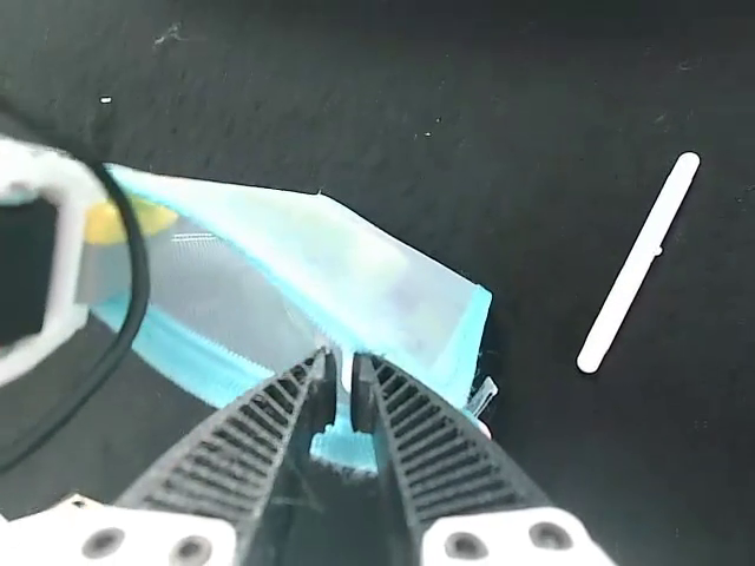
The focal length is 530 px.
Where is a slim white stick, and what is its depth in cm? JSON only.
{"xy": [636, 264], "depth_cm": 29.6}
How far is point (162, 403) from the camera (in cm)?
32.8
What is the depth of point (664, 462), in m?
0.278
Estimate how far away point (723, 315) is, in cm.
28.6
